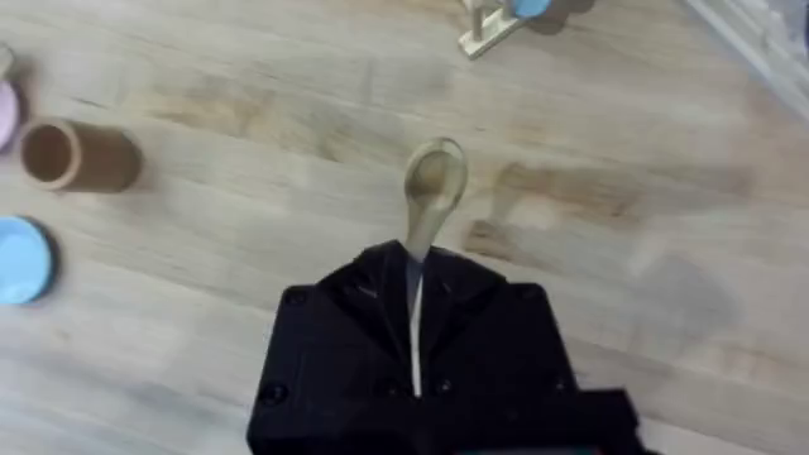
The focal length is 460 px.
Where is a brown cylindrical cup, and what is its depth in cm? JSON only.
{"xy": [80, 157], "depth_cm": 34.9}
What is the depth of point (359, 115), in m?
0.38
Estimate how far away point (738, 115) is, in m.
0.34
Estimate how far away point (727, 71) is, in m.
0.34
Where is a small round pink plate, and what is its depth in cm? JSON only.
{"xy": [9, 103], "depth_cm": 40.7}
